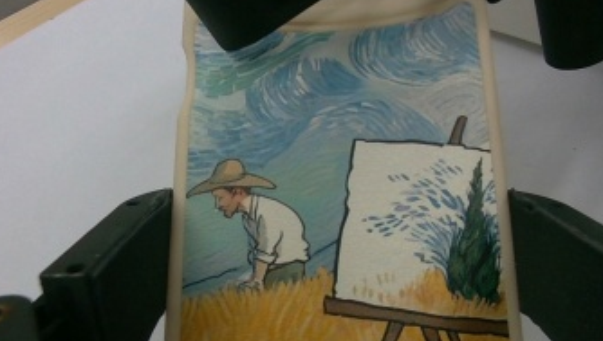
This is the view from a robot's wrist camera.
- Give me the range from the camera to point (410, 280). (in centimeters)
- 8.7 cm
- How far is the case seen at (338, 237) from me, looking through this camera? (in centimeters)
- 9.2 cm
- What distance separates point (369, 112) from the case seen at (338, 237)? (in centimeters)
- 3.3 cm
- how far away is point (482, 258) from the camera in this shot
(in centimeters)
- 8.7 cm
- what depth is point (443, 266) at
(in centimeters)
- 8.7 cm
